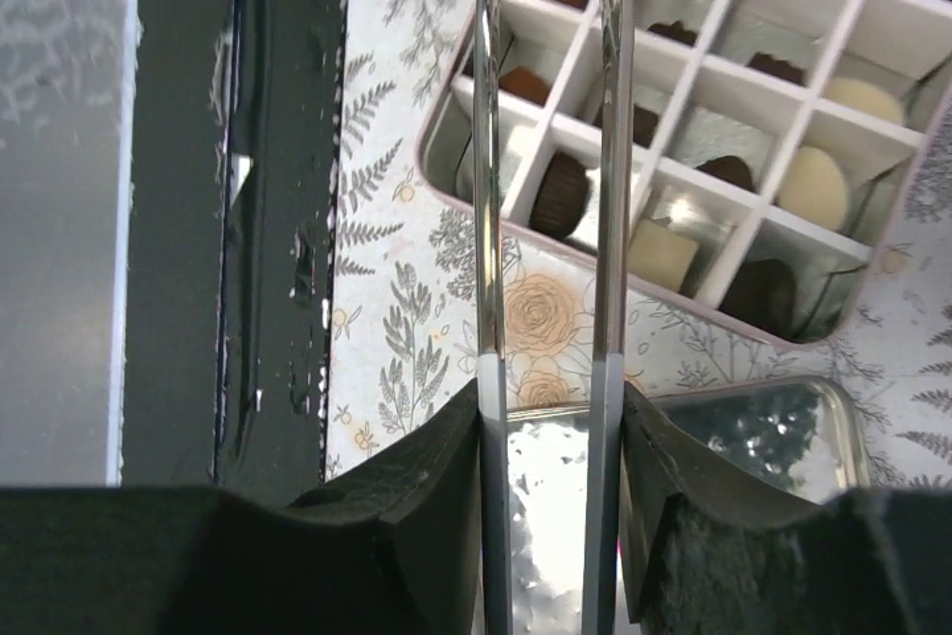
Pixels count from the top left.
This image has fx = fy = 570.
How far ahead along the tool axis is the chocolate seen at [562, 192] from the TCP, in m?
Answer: Approximately 0.125 metres.
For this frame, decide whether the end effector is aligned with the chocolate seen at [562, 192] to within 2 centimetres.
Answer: Nope.
